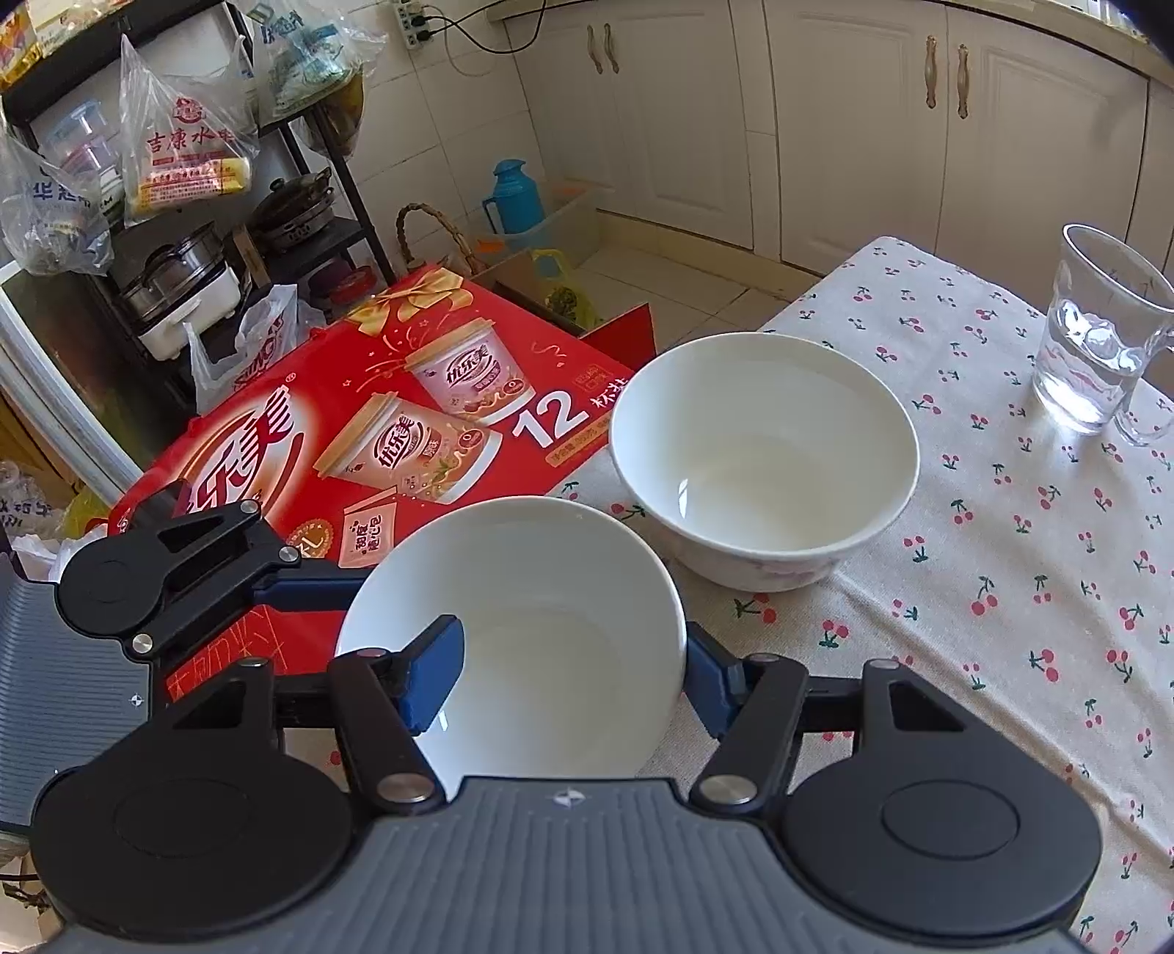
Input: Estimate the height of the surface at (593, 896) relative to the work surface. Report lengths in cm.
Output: 13.9
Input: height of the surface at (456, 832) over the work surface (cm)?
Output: 13.6
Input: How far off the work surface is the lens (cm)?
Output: 19.3
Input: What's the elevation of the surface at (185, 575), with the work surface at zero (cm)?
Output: 8.3
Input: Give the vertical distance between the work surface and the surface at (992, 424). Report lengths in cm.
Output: 0.0
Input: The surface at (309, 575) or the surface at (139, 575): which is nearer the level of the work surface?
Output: surface at (309, 575)
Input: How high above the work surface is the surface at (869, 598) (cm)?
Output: 0.0
